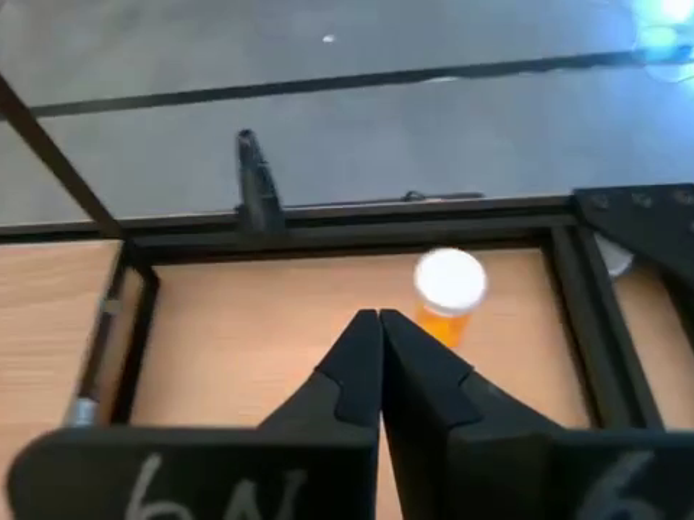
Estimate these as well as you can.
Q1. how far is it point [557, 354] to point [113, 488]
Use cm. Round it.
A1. 23 cm

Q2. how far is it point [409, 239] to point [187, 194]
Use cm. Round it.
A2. 120 cm

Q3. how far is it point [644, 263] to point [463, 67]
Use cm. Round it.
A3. 151 cm

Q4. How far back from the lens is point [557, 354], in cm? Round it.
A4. 23 cm

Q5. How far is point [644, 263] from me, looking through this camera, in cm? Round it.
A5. 25 cm

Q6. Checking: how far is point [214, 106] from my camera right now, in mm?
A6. 1542 mm

